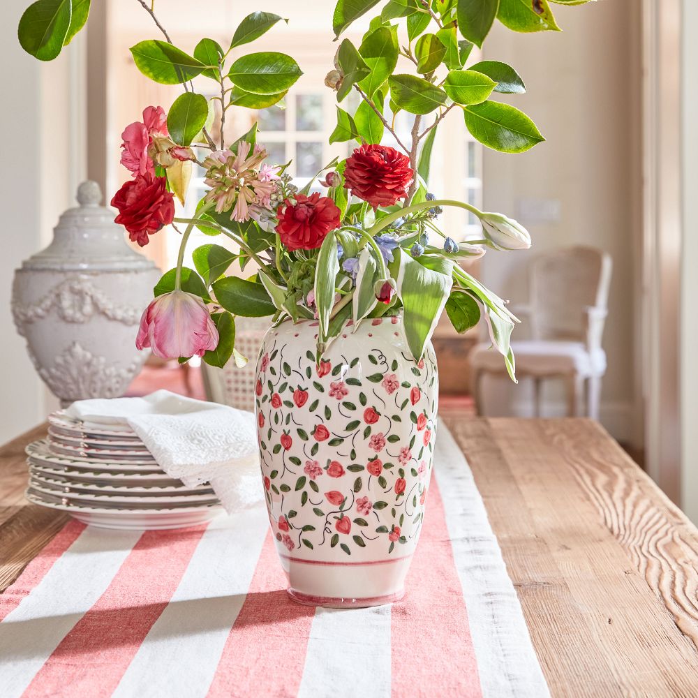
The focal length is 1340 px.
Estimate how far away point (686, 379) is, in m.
3.480
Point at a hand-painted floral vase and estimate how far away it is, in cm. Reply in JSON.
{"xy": [345, 457], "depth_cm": 144.7}
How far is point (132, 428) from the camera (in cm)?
176.6
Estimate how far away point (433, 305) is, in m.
1.384
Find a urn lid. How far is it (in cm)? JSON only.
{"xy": [88, 240], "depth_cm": 240.9}
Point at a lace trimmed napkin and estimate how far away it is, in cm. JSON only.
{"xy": [189, 440], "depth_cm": 174.9}
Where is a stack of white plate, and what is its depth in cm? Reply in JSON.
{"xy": [111, 479], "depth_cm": 175.7}
